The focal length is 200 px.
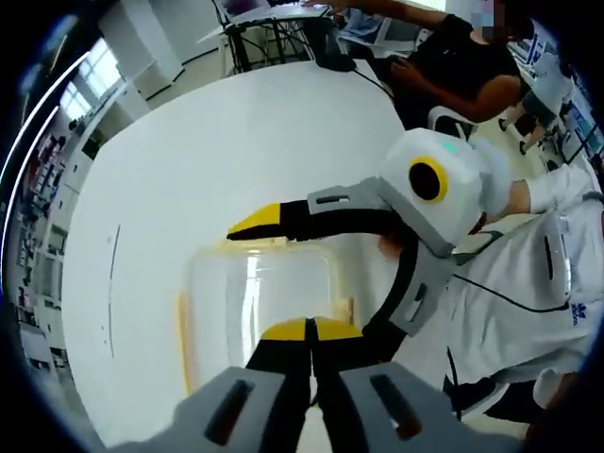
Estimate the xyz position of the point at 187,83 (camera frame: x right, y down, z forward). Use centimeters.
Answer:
(-194.5, -230.3, 215.3)

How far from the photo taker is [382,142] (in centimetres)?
26.4

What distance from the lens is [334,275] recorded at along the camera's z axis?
20.8 cm

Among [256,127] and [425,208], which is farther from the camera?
[256,127]

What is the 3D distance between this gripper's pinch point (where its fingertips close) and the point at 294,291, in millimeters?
86

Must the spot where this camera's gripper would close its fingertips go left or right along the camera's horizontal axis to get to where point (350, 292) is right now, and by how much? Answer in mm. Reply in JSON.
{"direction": "right", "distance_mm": 48}

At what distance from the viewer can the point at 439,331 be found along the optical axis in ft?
0.54

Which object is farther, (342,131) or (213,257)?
(342,131)

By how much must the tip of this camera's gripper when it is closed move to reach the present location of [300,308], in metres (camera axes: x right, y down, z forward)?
(-0.005, 0.037, 0.075)

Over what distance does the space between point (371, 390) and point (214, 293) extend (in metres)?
0.22

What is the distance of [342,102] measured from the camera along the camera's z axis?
0.31 metres

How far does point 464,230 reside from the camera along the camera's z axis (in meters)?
0.08

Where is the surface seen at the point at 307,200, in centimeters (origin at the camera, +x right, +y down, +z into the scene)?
(0.0, -2.0, 15.5)

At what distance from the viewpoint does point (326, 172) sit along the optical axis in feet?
0.84

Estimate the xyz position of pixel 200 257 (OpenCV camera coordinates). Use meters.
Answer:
(-0.142, 0.042, 0.235)

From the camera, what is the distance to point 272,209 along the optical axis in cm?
15.3

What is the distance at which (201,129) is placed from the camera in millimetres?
335

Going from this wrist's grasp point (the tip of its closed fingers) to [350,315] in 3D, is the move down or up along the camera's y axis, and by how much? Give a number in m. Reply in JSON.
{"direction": "down", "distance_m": 0.043}

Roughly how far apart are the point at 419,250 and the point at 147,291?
35.3 cm

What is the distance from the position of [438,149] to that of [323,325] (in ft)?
0.36

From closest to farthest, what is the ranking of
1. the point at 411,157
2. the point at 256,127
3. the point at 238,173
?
the point at 411,157 → the point at 238,173 → the point at 256,127

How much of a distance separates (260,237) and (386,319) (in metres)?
0.11

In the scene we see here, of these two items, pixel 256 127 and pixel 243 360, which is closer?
pixel 243 360

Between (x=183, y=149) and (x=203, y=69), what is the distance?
3.58m

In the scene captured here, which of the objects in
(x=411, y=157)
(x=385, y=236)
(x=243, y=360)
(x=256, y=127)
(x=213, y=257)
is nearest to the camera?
(x=411, y=157)

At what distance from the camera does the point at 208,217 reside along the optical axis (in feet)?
0.84

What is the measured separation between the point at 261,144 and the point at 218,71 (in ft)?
10.10
